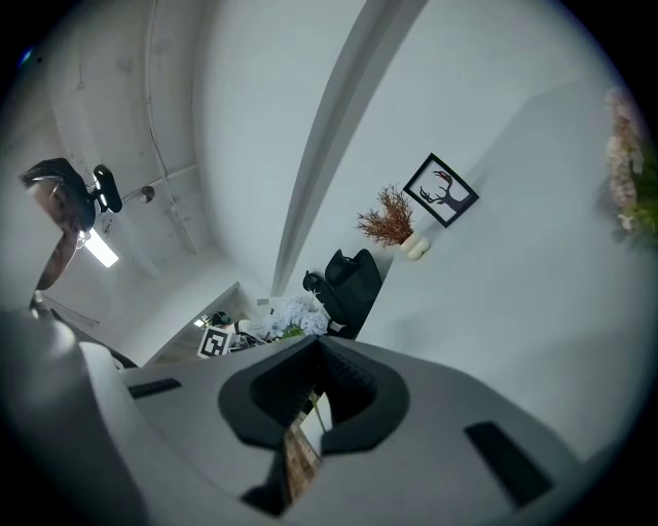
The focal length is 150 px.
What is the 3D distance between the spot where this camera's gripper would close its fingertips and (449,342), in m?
0.230

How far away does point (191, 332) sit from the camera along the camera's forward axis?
298.3cm

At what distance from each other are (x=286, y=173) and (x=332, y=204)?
36.6cm

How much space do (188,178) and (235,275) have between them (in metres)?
1.773

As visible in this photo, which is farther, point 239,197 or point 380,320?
point 239,197

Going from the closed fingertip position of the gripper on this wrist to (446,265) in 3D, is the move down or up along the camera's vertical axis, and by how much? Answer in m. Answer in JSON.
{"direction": "up", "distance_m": 0.046}

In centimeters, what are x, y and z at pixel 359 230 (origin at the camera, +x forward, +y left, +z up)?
(102.1, -24.2, 21.7)

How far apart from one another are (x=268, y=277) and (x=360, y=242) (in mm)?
1443

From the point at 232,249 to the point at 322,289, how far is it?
65.70 inches

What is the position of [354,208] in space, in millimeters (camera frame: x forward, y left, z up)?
(942, -195, 346)

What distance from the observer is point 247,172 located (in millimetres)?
1074

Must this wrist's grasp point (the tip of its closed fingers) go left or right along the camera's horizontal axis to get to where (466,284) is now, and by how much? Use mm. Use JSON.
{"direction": "right", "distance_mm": 277}

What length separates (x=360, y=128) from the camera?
637mm

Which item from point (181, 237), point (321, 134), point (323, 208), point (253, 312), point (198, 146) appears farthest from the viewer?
point (253, 312)

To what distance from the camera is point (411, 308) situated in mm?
347

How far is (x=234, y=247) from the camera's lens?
2.164 metres

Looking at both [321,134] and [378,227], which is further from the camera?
[321,134]

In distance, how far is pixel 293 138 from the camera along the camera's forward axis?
0.707m

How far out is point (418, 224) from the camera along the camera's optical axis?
29.23 inches

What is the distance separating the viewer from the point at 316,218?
117.8 centimetres

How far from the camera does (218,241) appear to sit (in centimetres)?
253.3

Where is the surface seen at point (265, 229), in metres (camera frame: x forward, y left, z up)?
(1.392, 0.539, 0.311)

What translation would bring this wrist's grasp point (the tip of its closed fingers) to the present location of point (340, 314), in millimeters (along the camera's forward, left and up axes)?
(1373, -178, -461)

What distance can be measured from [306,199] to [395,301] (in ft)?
3.108

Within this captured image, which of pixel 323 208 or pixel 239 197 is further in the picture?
pixel 239 197

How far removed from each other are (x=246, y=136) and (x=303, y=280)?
1.430 m

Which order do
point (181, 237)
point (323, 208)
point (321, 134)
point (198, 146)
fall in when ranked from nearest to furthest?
1. point (321, 134)
2. point (323, 208)
3. point (198, 146)
4. point (181, 237)
